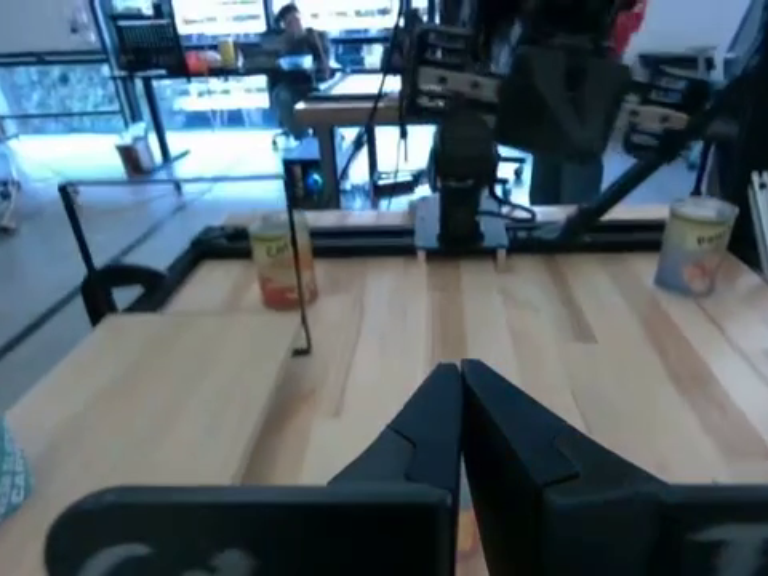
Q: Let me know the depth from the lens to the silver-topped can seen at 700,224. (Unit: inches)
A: Around 21.7 in.
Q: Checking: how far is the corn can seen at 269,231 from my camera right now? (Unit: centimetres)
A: 55.2 cm or so.
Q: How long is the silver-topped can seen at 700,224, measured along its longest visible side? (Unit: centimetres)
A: Approximately 10.9 cm.
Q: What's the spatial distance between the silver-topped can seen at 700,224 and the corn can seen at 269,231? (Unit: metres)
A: approx 0.460 m
